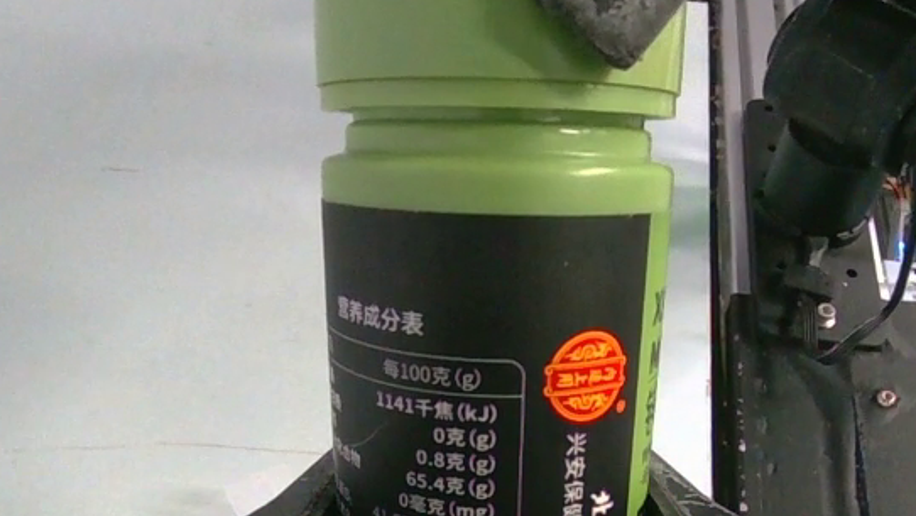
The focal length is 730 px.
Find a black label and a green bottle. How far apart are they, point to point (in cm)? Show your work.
Black label: pixel (484, 307), depth: about 9.3 cm
Green bottle: pixel (499, 188), depth: about 8.9 cm
Offset across the image: about 1.4 cm
Depth offset = 9.3 - 8.9 = 0.4 cm
Straight-line distance = sqrt(offset across the image^2 + depth offset^2) = sqrt(1.4^2 + 0.4^2) = 1.5 cm
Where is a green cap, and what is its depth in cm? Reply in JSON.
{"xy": [440, 38], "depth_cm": 8.5}
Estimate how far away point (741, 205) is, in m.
0.455
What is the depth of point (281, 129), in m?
0.502
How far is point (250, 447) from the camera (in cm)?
37.0
